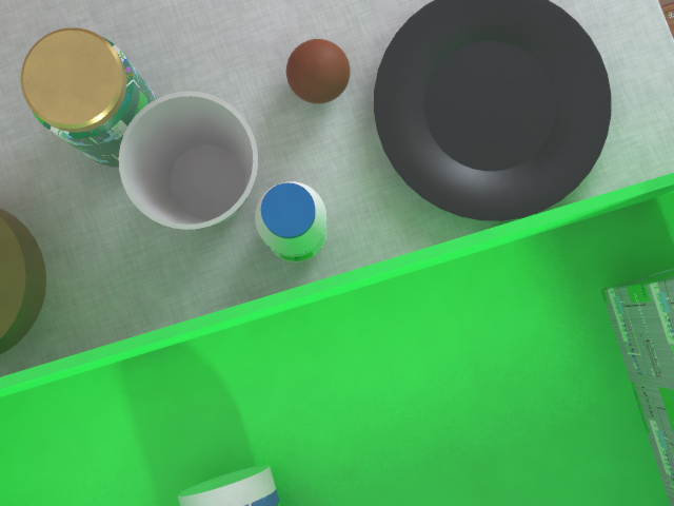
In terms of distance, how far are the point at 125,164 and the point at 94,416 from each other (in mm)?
185

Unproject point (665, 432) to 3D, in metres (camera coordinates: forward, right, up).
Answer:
(0.655, 0.207, -0.113)

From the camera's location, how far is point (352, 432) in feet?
2.281

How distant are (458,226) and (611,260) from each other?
0.347 ft

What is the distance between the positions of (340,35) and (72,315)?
0.869 feet

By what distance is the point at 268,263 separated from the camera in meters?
0.705

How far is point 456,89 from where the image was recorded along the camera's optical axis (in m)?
0.710

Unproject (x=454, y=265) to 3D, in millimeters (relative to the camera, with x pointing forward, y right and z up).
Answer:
(703, 79, -8)

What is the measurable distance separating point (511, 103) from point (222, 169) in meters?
0.202

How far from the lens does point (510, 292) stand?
702mm

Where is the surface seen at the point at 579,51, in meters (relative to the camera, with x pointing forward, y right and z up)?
(0.704, 0.164, 0.137)

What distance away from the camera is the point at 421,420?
696mm

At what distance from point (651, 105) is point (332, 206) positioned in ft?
0.755

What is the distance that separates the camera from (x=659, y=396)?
2.110 feet

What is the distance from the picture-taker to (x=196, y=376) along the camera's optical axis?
697 mm

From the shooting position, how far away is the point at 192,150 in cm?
70.6

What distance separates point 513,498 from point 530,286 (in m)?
0.142

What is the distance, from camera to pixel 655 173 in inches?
28.00
